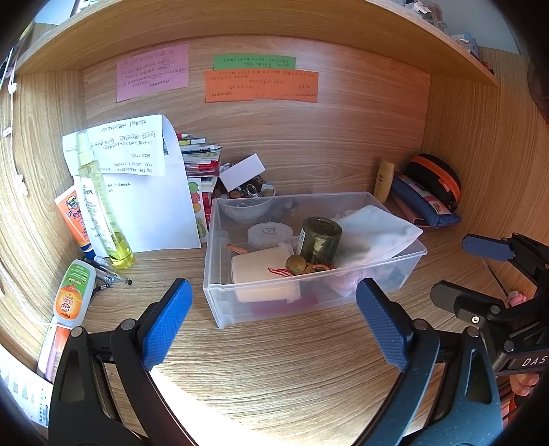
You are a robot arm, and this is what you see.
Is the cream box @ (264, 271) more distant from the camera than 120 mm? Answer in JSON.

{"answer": true}

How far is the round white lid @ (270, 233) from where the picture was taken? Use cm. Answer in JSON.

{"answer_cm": 29.4}

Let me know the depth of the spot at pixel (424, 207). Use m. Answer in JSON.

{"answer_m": 0.345}

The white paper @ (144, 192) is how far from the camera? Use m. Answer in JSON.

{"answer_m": 0.257}

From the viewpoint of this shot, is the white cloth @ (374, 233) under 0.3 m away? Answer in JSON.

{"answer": true}

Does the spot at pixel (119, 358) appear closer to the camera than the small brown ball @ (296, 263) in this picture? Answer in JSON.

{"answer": true}

